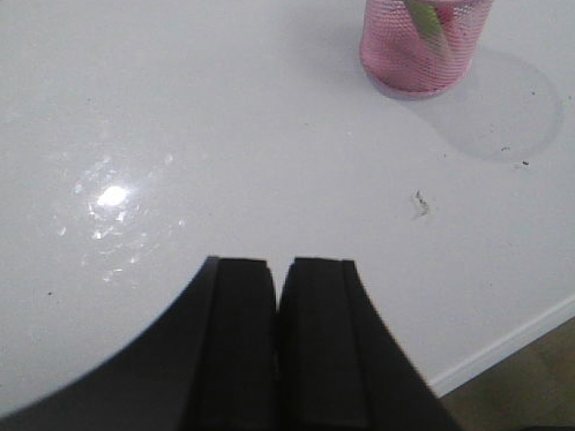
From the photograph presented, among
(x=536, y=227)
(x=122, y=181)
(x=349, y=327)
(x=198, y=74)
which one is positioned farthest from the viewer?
(x=198, y=74)

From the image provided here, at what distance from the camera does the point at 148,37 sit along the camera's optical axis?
43.3 cm

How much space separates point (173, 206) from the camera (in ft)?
1.231

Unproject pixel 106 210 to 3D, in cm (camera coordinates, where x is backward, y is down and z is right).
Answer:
(-37.6, -0.4, -12.0)

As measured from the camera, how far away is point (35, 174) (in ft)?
1.276

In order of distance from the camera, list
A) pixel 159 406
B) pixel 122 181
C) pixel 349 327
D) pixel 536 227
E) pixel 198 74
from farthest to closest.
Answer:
pixel 198 74
pixel 122 181
pixel 536 227
pixel 349 327
pixel 159 406

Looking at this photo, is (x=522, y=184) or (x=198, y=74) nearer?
(x=522, y=184)

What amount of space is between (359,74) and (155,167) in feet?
0.532

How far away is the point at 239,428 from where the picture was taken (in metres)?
0.074

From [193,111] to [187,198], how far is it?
7.0cm

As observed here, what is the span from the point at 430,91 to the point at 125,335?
25.9 cm

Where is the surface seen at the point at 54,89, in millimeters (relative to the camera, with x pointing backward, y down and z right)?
(-417, -94, -174)

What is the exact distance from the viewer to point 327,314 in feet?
0.316

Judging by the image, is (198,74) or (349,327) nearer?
(349,327)

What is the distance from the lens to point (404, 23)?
1.114ft

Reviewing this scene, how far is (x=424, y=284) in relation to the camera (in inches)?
13.73

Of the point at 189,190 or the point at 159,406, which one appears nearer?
the point at 159,406

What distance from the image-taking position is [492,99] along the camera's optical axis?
0.396m

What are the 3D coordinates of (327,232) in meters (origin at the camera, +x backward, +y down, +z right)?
(-0.364, 0.011, 0.025)

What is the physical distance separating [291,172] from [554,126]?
7.16 inches

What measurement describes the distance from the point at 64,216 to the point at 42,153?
5.4cm

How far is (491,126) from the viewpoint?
388 millimetres

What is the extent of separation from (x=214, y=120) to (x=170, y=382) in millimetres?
339
